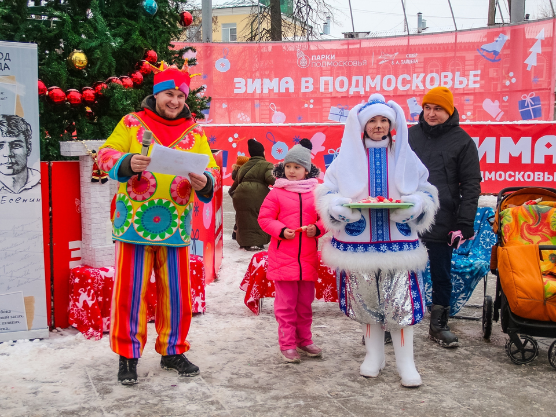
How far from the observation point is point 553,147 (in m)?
11.2

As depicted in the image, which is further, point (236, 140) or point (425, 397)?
point (236, 140)

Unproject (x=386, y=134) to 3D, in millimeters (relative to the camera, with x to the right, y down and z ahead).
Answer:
(719, -492, 3643)

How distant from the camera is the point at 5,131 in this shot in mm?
4086

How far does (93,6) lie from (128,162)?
85.4 inches

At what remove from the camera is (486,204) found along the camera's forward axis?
37.7 feet

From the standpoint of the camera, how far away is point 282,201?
13.5ft

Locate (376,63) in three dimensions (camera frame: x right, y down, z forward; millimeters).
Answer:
(2232, -3285, 12438)

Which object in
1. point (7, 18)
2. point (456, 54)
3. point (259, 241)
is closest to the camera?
point (7, 18)

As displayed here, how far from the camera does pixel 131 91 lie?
486cm

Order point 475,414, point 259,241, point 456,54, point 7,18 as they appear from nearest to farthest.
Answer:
point 475,414, point 7,18, point 259,241, point 456,54

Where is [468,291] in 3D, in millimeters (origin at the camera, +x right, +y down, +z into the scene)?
(1694, 738, 4855)

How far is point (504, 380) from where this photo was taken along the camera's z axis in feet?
12.0

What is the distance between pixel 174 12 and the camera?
541 centimetres

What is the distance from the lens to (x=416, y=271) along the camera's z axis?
11.9 feet

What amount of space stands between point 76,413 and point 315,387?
4.80 ft

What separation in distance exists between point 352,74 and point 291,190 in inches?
356

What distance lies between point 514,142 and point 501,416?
9.38 meters

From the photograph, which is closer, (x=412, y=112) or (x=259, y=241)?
(x=259, y=241)

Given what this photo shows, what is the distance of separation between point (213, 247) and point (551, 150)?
26.6 ft

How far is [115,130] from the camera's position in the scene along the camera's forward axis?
142 inches

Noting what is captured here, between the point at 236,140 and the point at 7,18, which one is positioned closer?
the point at 7,18

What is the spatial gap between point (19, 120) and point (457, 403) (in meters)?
3.65
